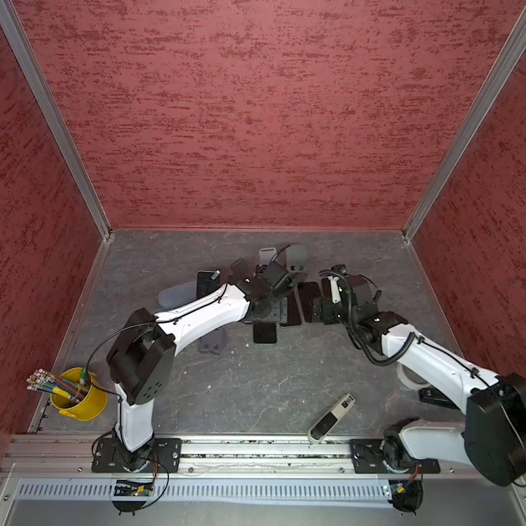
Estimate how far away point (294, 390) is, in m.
0.86
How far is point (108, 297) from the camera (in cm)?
104.6
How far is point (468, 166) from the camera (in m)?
0.95
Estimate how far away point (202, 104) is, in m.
0.88
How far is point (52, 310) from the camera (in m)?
0.94
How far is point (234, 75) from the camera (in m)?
0.82
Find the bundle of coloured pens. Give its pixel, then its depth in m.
(40, 379), 0.697 m
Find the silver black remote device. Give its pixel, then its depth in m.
(316, 434), 0.761 m
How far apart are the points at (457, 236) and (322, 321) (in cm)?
56.5
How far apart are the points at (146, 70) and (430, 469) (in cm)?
119.8
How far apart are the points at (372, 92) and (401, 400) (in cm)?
83.5
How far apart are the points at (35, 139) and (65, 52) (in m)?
0.23
